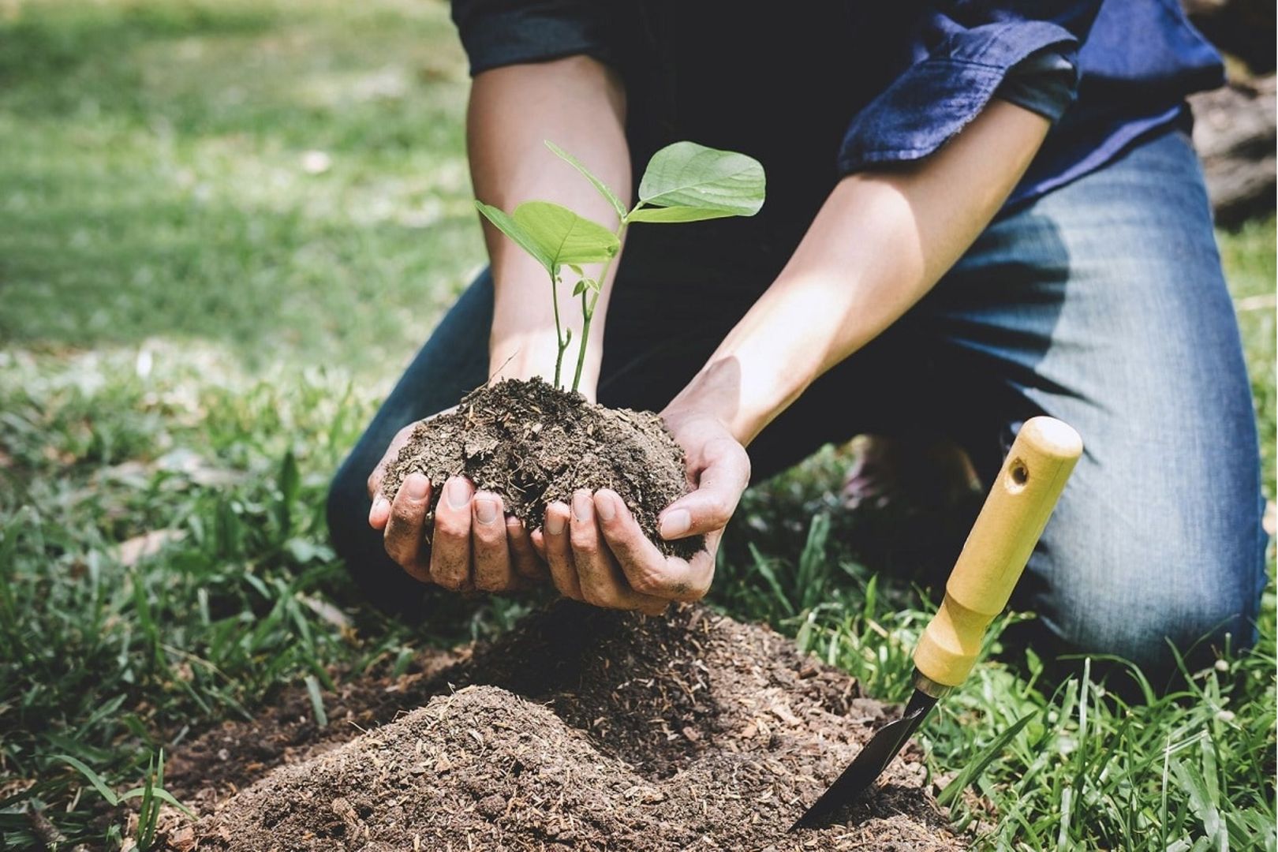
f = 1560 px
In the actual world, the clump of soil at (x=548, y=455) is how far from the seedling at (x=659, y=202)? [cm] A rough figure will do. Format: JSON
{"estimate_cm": 14}
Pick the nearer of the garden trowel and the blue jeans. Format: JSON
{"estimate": "garden trowel"}
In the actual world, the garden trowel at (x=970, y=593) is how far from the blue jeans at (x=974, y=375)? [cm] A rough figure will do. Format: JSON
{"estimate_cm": 36}
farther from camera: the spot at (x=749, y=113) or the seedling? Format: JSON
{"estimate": "spot at (x=749, y=113)"}
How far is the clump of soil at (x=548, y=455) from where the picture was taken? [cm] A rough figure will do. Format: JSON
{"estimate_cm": 77}
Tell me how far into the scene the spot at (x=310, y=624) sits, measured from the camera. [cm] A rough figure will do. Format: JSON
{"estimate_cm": 101}
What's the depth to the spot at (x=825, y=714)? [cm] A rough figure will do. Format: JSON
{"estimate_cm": 85}
